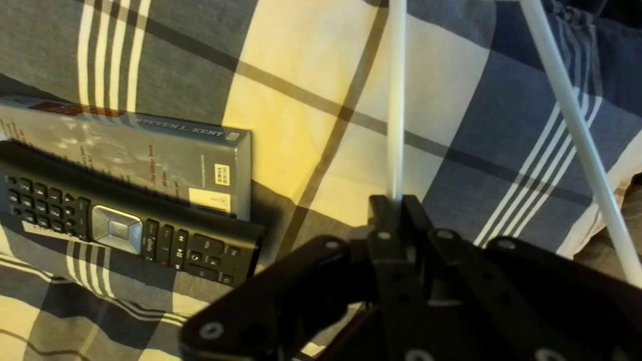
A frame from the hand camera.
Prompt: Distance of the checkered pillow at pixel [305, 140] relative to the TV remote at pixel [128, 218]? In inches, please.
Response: 5.0 inches

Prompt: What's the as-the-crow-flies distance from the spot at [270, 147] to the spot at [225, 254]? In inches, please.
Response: 3.1 inches

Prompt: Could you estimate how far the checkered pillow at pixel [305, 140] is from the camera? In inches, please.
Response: 10.1 inches

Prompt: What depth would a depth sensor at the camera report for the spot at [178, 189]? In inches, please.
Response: 9.9 inches

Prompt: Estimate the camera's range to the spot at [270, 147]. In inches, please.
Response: 10.2 inches

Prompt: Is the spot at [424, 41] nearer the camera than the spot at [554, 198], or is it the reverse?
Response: The spot at [424, 41]

